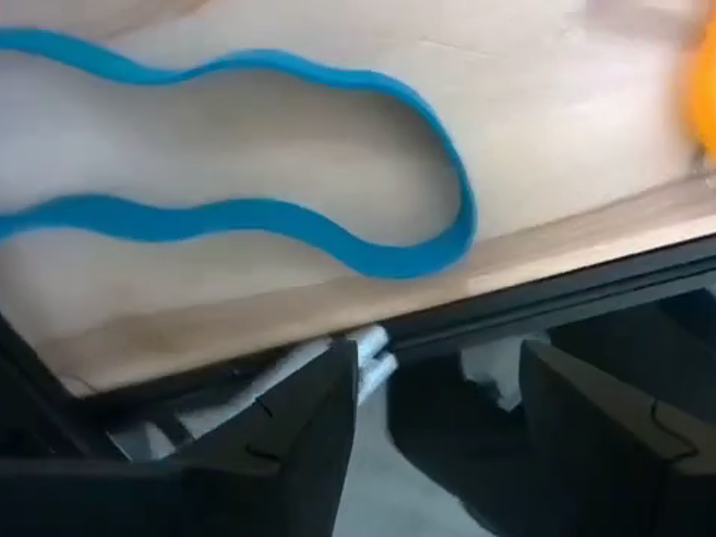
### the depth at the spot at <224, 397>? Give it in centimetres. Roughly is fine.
16 centimetres, roughly.

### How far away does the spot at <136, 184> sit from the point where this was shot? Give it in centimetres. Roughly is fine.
Looks like 13 centimetres.

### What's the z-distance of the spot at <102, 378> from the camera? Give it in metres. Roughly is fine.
Looks like 0.17 metres.

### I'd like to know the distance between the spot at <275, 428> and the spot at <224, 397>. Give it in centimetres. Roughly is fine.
Roughly 11 centimetres.

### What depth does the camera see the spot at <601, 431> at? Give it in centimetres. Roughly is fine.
It's about 7 centimetres away.

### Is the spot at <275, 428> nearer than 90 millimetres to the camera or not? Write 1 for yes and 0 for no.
1

